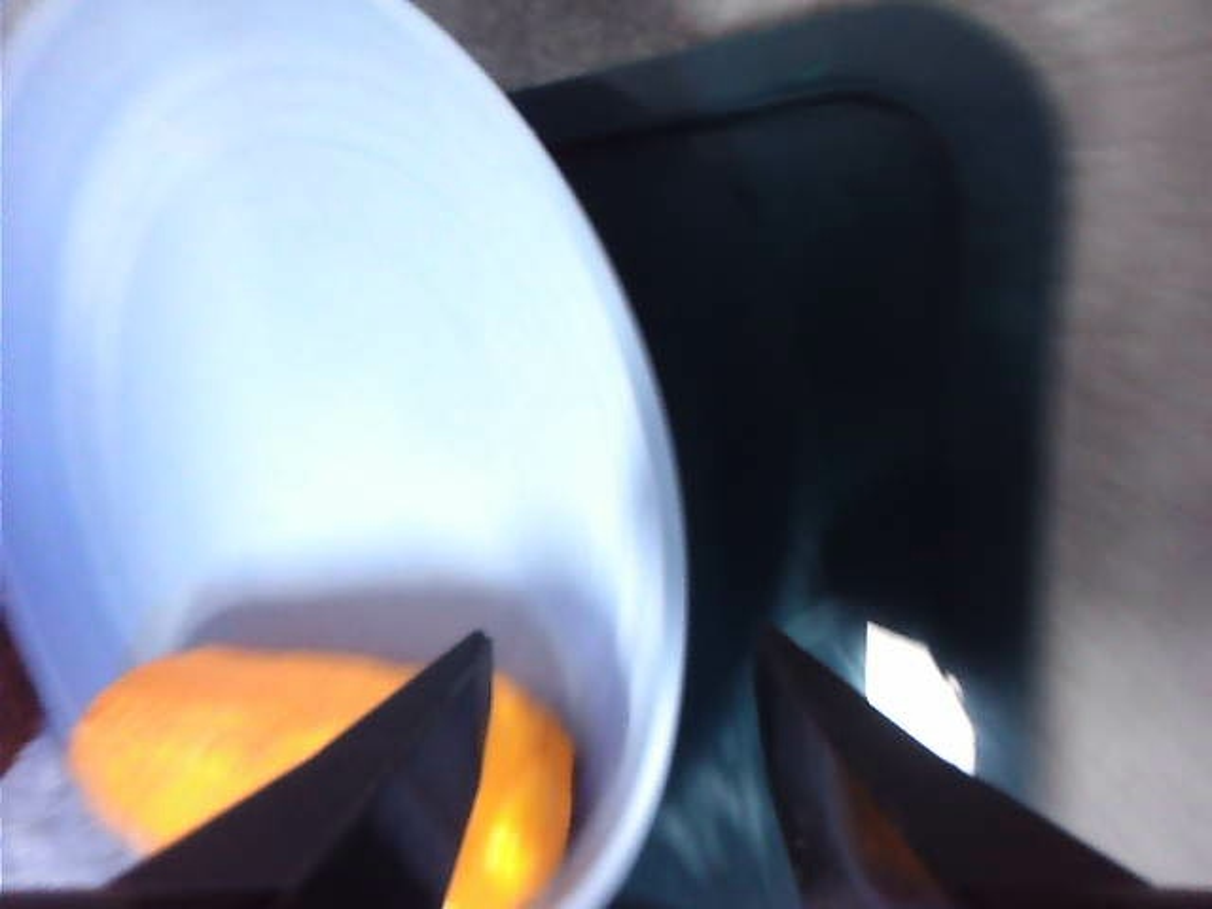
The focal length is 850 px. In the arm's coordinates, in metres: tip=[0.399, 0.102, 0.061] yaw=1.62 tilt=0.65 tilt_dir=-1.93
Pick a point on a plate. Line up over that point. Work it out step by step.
Plate: pixel (652, 569)
Spot straight below the gripper: (723, 606)
Gap right in the picture ≈ -0.008 m
Gap up in the picture ≈ 0.007 m
Picture right, in the arm's axes = (cos(yaw), sin(yaw)) = (cos(1.62), sin(1.62)) = (-0.049, 0.999)
Picture up, in the arm's axes = (-sin(yaw), cos(yaw)) = (-0.999, -0.049)
Move = gap right × picture right + gap up × picture up = -0.008 × (-0.049, 0.999) + 0.007 × (-0.999, -0.049) = (-0.007, -0.008) m
Target = tip + move = (0.399, 0.102) + (-0.007, -0.008) = (0.392, 0.094) m
Length of the move = √((-0.007)² + (-0.008)²) = 0.011 m
Lined up before the move (within 0.02 m)? 0.011 < 0.02, so yes
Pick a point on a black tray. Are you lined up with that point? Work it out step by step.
Black tray: pixel (853, 339)
Spot straight below the gripper: (723, 606)
Gap right in the picture ≈ 0.021 m
Gap up in the picture ≈ 0.046 m
Picture right, in the arm's axes = (cos(yaw), sin(yaw)) = (cos(1.62), sin(1.62)) = (-0.049, 0.999)
Picture up, in the arm's axes = (-sin(yaw), cos(yaw)) = (-0.999, -0.049)
Move = gap right × picture right + gap up × picture up = 0.021 × (-0.049, 0.999) + 0.046 × (-0.999, -0.049) = (-0.047, 0.019) m
Target = tip + move = (0.399, 0.102) + (-0.047, 0.019) = (0.352, 0.121) m
Length of the move = √((-0.047)² + 0.019²) = 0.051 m
Lined up (within 0.02 m)? 0.051 ≥ 0.02, so no
